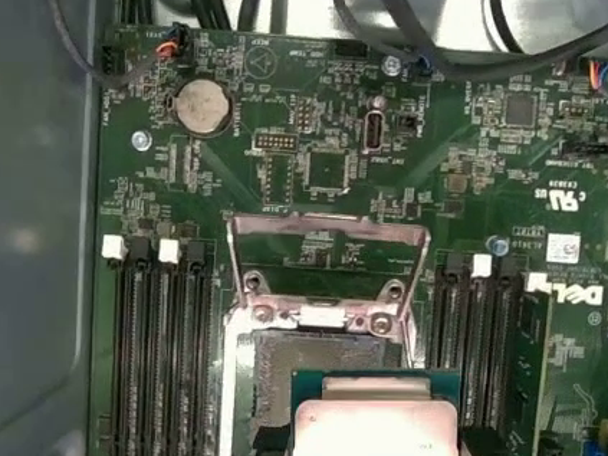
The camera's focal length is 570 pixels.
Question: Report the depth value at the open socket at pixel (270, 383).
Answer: Approximately 0.229 meters

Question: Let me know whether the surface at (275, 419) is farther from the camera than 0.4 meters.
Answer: Nope

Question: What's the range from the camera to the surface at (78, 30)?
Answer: Approximately 0.209 meters

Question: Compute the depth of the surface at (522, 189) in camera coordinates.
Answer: Approximately 0.223 meters

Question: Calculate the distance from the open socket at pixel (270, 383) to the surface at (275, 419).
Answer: Approximately 0.015 meters

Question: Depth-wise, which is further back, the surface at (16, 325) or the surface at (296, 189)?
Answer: The surface at (296, 189)

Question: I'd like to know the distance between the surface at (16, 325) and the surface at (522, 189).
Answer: Approximately 0.187 meters

